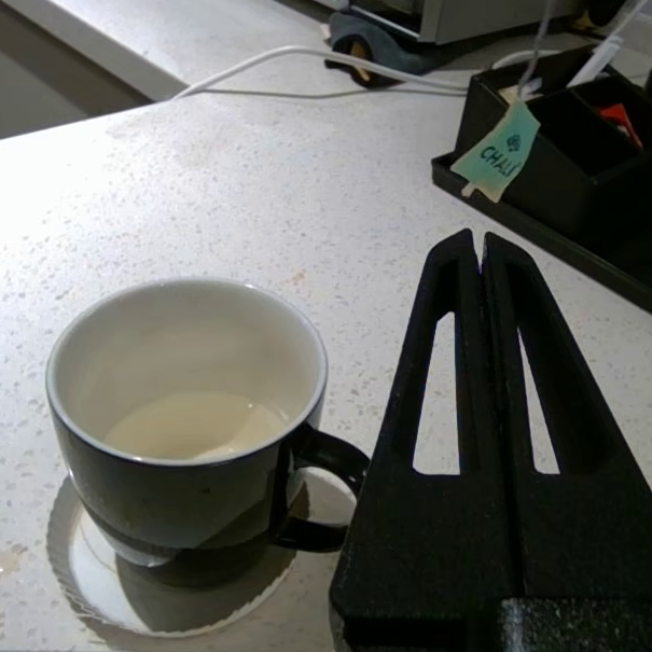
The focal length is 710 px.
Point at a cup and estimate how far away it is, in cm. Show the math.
Position in the image: (189, 361)
Edges: (181, 280), (231, 562)
Span in pixels = √((231 - 181)² + (562 - 280)²) = 286 px
Real span ≈ 10.9 cm
Depth = focal length × real span / span in pixels = 710 × 10.9 / 286 = 27.1 cm
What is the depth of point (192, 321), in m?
0.28
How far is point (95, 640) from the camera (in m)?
0.26
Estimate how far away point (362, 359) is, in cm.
39.5
